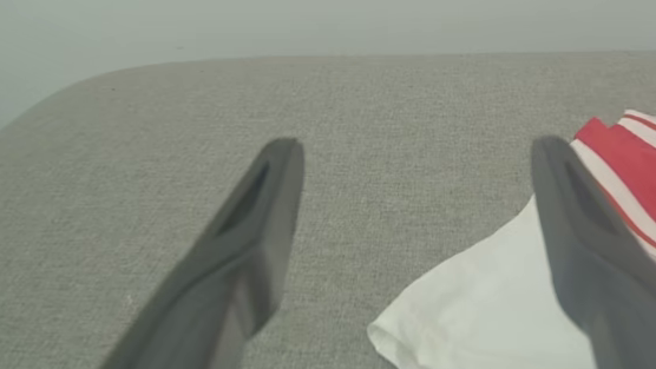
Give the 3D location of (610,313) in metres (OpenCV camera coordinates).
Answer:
(0.035, 0.016, 0.070)

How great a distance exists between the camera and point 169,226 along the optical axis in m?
0.310

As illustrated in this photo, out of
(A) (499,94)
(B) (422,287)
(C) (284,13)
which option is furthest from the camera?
(C) (284,13)

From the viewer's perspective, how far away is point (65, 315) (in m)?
0.278

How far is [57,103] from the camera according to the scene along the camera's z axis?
0.477m

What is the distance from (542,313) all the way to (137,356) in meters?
0.183

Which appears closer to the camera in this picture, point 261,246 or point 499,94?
point 261,246

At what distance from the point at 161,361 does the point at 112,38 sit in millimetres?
702

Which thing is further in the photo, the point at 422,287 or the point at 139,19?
the point at 139,19

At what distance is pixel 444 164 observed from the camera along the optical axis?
0.309m

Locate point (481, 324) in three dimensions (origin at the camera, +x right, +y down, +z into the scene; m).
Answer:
(0.058, 0.053, 0.220)

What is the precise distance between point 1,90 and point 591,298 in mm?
858

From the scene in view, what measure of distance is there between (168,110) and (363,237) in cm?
20.5

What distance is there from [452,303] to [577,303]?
0.155m

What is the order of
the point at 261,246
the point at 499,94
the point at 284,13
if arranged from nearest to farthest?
1. the point at 261,246
2. the point at 499,94
3. the point at 284,13

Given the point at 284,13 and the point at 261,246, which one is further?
the point at 284,13

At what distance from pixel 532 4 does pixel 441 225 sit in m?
0.378

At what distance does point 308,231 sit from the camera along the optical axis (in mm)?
286

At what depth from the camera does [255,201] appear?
0.090m

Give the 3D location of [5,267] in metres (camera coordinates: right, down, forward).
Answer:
(-0.153, 0.038, 0.313)

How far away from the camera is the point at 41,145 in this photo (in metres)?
0.415

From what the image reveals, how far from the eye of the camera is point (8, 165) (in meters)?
0.404

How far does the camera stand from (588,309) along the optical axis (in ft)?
0.250
